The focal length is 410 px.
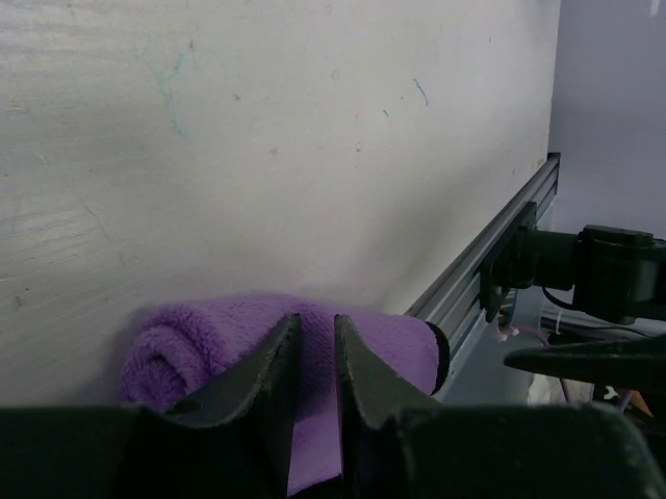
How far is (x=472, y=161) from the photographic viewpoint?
0.333 metres

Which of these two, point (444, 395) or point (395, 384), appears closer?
point (395, 384)

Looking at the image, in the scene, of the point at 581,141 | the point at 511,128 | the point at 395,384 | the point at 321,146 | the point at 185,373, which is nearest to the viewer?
the point at 395,384

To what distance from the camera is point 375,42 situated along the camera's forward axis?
0.194m

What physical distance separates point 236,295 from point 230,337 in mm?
32

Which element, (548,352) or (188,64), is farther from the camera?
(548,352)

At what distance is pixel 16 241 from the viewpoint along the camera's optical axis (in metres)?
0.090

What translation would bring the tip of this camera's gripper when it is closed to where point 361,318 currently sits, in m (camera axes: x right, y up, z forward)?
(0.018, -0.004, 0.028)

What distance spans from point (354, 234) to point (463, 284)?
0.591 ft

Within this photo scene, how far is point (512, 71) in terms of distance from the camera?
1.282ft

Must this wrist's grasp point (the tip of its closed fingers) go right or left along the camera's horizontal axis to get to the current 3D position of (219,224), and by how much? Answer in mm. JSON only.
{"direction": "left", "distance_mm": 32}

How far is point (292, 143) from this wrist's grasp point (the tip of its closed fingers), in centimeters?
6.9

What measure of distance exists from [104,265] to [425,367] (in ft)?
0.456

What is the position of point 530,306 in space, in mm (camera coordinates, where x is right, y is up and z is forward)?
(303, -85, 641)

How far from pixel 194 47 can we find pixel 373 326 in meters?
0.123

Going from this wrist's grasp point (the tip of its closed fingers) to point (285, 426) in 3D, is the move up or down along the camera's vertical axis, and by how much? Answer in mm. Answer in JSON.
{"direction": "down", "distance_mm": 17}

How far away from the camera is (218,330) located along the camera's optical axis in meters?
0.115

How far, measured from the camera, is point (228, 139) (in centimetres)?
13.3

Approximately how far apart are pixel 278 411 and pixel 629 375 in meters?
0.129

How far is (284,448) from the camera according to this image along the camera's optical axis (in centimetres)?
9.5

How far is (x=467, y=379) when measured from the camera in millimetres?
397

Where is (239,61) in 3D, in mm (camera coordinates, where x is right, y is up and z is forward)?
(-33, 63, 132)

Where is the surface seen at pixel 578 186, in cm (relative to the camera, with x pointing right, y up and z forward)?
(39.4, 11.0, 66.5)

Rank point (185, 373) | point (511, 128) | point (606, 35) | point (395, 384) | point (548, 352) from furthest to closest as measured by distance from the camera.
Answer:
1. point (606, 35)
2. point (511, 128)
3. point (548, 352)
4. point (185, 373)
5. point (395, 384)

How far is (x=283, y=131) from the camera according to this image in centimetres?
15.4

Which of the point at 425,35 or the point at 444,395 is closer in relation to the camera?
the point at 425,35

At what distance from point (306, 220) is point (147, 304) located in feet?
0.243
